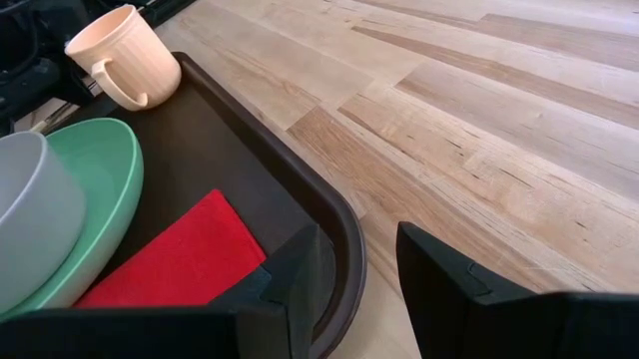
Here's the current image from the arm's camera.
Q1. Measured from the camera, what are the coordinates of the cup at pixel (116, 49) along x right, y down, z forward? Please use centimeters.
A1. (-21.4, -13.3, 32.6)

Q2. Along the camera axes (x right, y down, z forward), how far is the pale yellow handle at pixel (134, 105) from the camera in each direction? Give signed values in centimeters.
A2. (-21.2, -8.3, 35.5)

